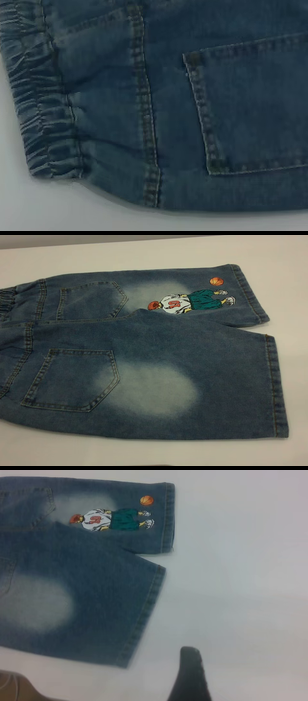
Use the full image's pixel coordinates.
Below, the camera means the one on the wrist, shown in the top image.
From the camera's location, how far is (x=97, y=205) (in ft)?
1.262

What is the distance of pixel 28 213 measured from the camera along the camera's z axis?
1.248 feet

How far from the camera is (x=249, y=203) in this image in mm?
383

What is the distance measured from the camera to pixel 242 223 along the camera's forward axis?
38.0 centimetres

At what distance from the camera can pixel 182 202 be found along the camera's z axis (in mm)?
381

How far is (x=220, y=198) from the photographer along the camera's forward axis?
0.383 metres

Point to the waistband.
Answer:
(35,92)
